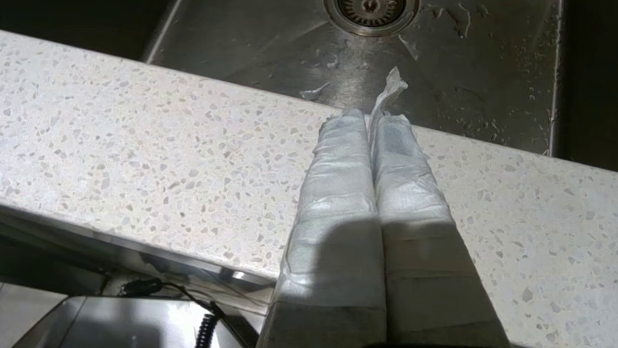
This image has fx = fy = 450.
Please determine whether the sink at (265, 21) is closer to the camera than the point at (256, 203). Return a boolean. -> False
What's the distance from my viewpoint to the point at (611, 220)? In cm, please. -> ~21.5 cm
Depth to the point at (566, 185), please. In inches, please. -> ~8.7 in
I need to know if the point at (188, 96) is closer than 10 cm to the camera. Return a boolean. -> False
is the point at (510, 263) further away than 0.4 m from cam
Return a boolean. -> False
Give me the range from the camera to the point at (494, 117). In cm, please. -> ~48.3 cm
